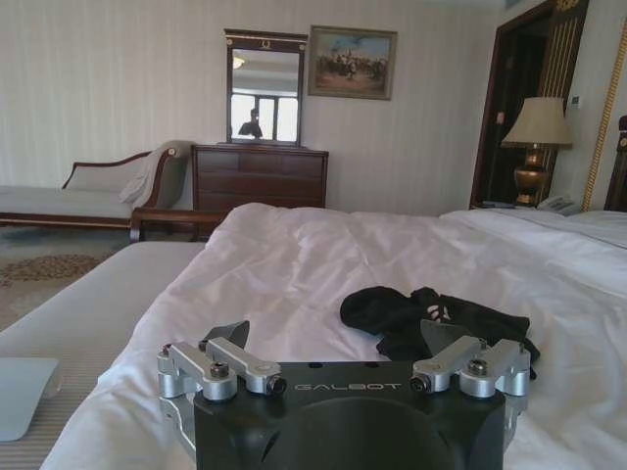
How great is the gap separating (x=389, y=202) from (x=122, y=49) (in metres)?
2.857

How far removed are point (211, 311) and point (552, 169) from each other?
9.450 feet

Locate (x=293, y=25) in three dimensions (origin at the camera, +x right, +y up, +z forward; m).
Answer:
(-0.200, 1.948, 3.485)

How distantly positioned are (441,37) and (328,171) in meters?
1.633

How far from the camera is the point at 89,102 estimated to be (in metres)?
3.513

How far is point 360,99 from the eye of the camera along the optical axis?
3687mm

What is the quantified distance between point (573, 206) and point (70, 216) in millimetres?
3598

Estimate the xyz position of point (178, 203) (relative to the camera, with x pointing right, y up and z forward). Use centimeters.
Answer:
(-128.9, 35.0, 363.5)

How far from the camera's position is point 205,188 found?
3.304m

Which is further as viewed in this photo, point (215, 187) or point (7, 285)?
point (215, 187)

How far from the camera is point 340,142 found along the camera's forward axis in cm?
377.1

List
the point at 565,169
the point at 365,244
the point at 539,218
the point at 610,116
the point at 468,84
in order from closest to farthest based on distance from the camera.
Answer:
1. the point at 365,244
2. the point at 539,218
3. the point at 610,116
4. the point at 565,169
5. the point at 468,84

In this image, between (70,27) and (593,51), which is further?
(70,27)

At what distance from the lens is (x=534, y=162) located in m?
2.619

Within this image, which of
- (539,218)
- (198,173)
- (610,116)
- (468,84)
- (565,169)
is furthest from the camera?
(468,84)

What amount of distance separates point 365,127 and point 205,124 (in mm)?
1536

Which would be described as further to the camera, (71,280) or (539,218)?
(71,280)

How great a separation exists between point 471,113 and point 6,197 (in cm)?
418.5

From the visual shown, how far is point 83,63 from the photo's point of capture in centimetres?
343.1

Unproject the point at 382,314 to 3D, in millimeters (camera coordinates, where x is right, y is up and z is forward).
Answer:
(118, -132, 681)

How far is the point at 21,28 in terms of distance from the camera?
10.932ft

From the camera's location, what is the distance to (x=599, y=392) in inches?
22.07

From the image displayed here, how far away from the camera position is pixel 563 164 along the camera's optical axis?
2.649 meters
